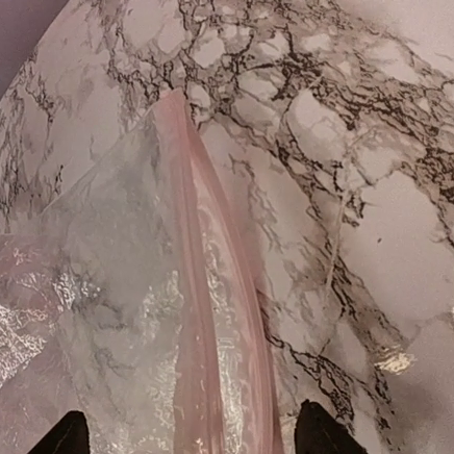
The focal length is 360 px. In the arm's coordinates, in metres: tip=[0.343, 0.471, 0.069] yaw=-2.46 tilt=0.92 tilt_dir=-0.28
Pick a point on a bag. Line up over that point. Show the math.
Bag: pixel (114, 314)
Spot straight below the gripper: (270, 399)
Error right in the picture: about -0.095 m
Error up in the picture: about 0.041 m
Picture right, in the arm's axes = (cos(yaw), sin(yaw)) = (cos(-2.46), sin(-2.46)) = (-0.777, -0.630)
Picture up, in the arm's axes = (-sin(yaw), cos(yaw)) = (0.630, -0.777)
Move = error right * picture right + error up * picture up = -0.095 * (-0.777, -0.630) + 0.041 * (0.630, -0.777) = (0.100, 0.028) m
Goal = tip + move = (0.343, 0.471) + (0.100, 0.028) = (0.443, 0.499) m
Distance to move = sqrt(0.100^2 + 0.028^2) = 0.104 m
Lined up before the move (within 0.02 m)? 0.104 >= 0.02, so no
